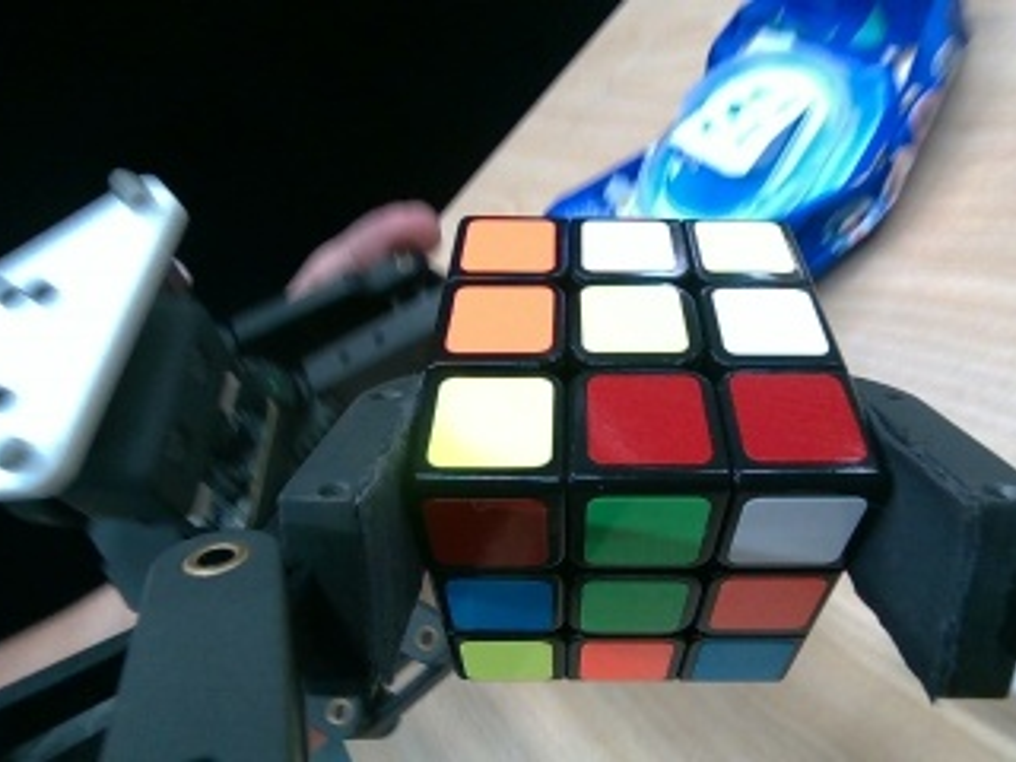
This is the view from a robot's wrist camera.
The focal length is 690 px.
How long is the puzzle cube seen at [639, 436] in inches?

I'd put the puzzle cube seen at [639, 436] at 3.5 inches.

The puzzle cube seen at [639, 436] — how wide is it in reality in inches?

It's about 2.2 inches across.

